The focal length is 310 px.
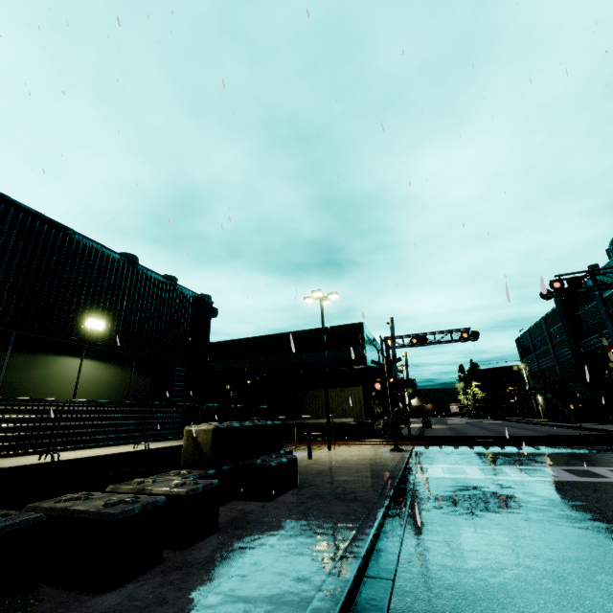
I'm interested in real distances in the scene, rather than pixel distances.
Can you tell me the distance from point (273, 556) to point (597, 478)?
1144 centimetres

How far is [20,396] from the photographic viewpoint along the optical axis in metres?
6.37

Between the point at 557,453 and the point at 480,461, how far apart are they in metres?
5.02

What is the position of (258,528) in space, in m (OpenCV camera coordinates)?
(-0.92, 4.20, 5.80)

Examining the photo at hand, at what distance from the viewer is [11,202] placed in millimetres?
6449

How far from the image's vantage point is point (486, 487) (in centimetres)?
939

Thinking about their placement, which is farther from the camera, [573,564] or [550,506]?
[550,506]

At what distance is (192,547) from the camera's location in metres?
5.03

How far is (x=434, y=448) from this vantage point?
1819 centimetres

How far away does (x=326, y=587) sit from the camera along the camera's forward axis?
12.0ft

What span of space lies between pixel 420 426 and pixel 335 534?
44267mm

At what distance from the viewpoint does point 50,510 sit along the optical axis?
4473 mm

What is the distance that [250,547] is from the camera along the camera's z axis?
4.95 meters

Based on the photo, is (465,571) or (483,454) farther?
(483,454)

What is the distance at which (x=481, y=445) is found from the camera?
17.7 m

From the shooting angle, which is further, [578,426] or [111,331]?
[578,426]

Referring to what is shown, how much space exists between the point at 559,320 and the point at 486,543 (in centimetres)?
4796

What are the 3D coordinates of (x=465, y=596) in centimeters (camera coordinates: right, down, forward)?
(203, 368, 390)

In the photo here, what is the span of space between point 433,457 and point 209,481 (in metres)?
13.8

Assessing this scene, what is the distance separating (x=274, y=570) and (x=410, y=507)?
4846 millimetres

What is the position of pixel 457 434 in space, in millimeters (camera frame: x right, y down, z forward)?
(15335, 12998, 31156)

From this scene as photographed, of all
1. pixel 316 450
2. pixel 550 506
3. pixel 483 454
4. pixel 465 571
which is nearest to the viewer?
pixel 465 571

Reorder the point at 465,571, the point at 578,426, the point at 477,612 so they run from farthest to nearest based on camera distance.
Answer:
the point at 578,426, the point at 465,571, the point at 477,612
